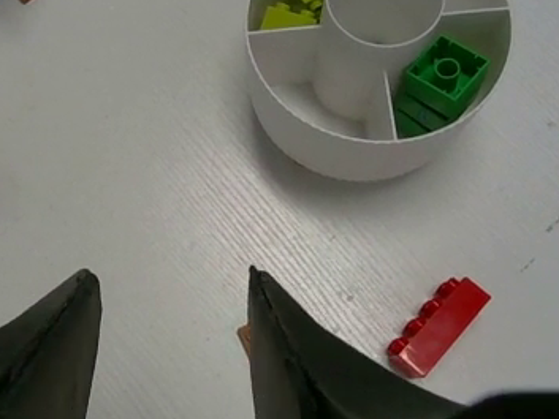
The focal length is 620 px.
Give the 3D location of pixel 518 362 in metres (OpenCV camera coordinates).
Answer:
(0.146, 0.095, 0.402)

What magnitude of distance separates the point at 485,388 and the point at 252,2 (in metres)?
0.273

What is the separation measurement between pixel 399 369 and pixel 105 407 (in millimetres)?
187

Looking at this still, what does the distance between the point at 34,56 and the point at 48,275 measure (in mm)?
171

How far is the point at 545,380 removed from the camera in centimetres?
40.0

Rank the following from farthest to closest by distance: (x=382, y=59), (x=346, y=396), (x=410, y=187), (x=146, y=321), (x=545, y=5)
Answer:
(x=545, y=5) → (x=410, y=187) → (x=146, y=321) → (x=382, y=59) → (x=346, y=396)

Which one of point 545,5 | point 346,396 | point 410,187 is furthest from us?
point 545,5

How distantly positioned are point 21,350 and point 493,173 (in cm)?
39.4

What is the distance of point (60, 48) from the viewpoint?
0.454 m

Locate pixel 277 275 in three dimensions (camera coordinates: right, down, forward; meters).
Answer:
(-0.002, 0.044, 0.411)

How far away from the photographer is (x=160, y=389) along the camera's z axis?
388 mm

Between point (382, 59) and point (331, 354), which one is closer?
point (331, 354)

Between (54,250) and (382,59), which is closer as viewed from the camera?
(382,59)

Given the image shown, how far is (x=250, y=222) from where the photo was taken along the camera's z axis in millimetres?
421

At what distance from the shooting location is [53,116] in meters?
0.438

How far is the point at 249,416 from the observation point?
15.18 inches

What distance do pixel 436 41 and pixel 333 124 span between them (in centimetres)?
8.9

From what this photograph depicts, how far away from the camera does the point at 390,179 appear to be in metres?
0.433

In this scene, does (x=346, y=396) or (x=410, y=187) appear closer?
(x=346, y=396)

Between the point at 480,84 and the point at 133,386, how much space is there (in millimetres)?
274

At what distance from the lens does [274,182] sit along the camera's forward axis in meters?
0.429

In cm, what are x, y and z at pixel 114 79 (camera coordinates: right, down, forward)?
(-12.2, -9.6, 44.7)

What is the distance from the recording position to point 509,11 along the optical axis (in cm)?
36.1
